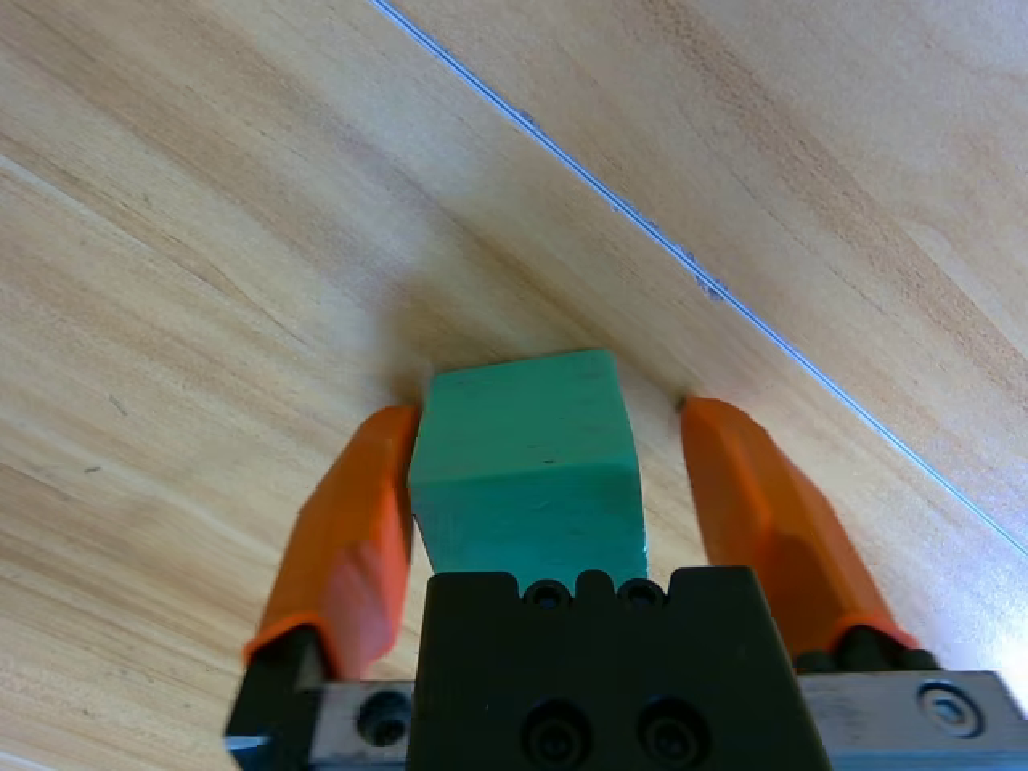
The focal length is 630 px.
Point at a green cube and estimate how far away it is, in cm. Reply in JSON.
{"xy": [522, 481], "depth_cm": 10.7}
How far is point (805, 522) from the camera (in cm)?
9.7
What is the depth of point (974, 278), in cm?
12.9
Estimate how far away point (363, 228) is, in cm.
12.5
